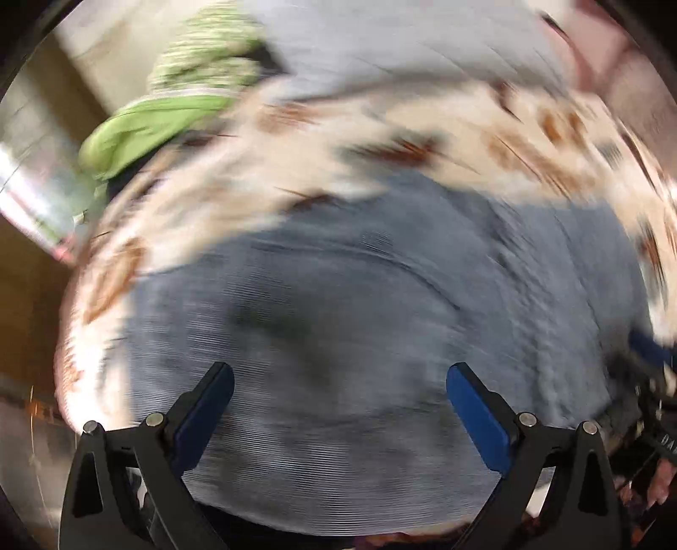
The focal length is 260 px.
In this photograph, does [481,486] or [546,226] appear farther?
[546,226]

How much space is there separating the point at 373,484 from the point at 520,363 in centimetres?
11.6

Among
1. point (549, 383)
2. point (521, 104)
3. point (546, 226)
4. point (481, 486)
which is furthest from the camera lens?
point (521, 104)

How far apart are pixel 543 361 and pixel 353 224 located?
0.550 feet

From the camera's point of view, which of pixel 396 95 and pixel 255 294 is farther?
pixel 396 95

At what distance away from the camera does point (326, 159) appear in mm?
278

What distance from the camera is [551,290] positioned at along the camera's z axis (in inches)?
5.76

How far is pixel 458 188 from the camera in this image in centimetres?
21.2

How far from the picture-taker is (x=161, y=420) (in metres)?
0.061

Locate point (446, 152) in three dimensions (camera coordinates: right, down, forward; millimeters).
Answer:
(126, -160, 250)

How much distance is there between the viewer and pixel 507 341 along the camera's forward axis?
140 mm

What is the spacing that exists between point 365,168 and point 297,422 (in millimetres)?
246

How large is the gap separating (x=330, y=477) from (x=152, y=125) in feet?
2.053

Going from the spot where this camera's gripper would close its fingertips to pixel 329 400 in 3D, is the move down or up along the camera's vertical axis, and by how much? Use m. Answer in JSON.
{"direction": "down", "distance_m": 0.026}

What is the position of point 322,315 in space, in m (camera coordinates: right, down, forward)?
(-0.009, 0.014, 0.149)

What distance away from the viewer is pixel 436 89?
13.17 inches

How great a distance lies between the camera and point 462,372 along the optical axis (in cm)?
8.8

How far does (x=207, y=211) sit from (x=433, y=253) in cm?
24.6

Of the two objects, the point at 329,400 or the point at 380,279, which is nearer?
the point at 329,400

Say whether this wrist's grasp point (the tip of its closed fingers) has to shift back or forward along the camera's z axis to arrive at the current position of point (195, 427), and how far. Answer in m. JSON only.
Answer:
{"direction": "back", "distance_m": 0.063}

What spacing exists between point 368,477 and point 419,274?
0.130 m

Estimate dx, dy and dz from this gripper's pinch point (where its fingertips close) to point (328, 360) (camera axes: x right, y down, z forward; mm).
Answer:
(-5, 4, 11)

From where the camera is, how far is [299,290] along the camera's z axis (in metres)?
0.151

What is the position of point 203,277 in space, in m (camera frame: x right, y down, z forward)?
(-0.090, -0.009, 0.160)

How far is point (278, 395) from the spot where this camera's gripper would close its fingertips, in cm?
4.1

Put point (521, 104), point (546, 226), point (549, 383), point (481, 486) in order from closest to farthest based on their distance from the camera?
point (481, 486)
point (549, 383)
point (546, 226)
point (521, 104)

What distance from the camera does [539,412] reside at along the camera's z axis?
0.115 m
